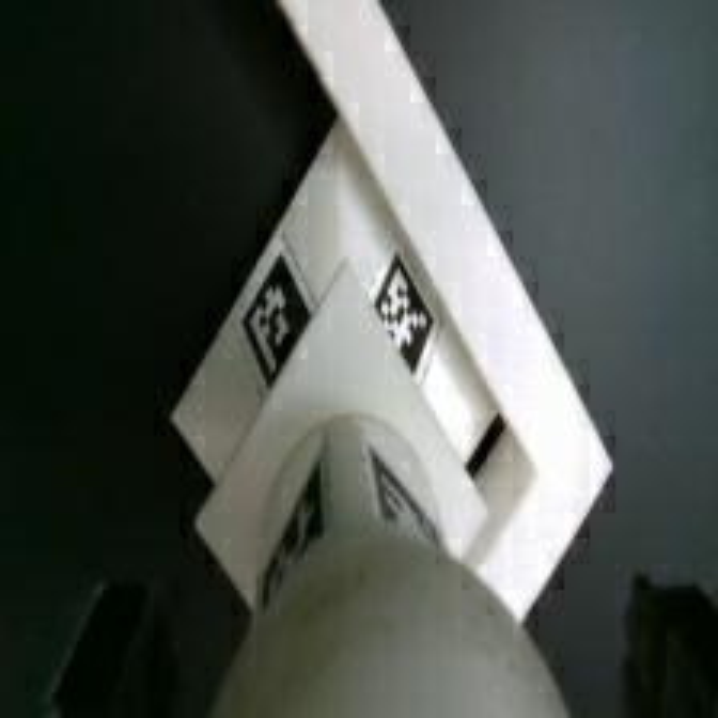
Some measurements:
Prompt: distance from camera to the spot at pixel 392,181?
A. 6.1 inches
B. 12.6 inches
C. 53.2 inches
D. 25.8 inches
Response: A

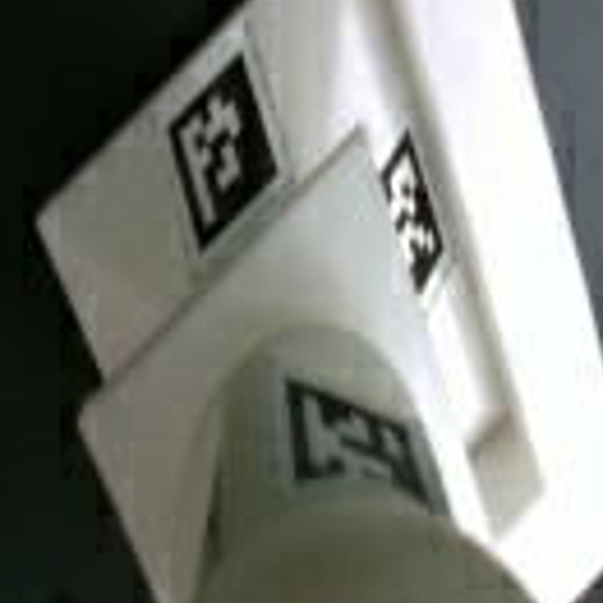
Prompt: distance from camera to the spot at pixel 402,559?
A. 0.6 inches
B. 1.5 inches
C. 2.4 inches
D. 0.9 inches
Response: C

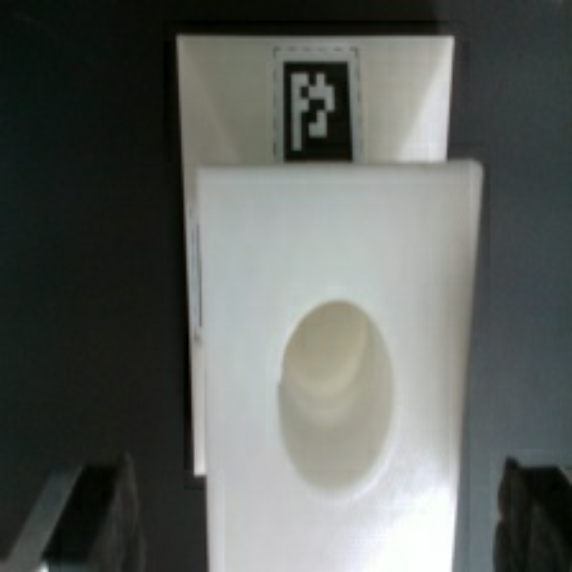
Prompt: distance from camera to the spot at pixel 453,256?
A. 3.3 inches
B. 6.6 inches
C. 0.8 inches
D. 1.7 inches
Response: A

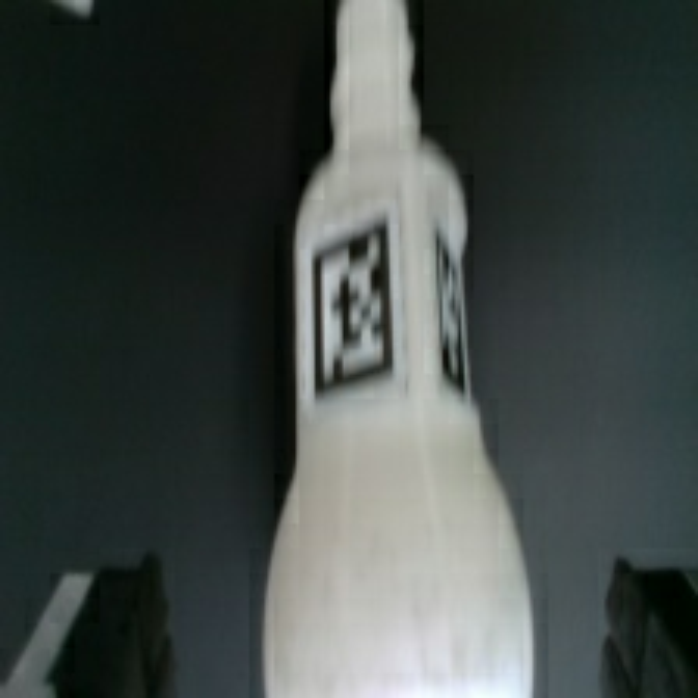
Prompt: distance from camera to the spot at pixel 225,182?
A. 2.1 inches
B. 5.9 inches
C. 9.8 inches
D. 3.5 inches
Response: B

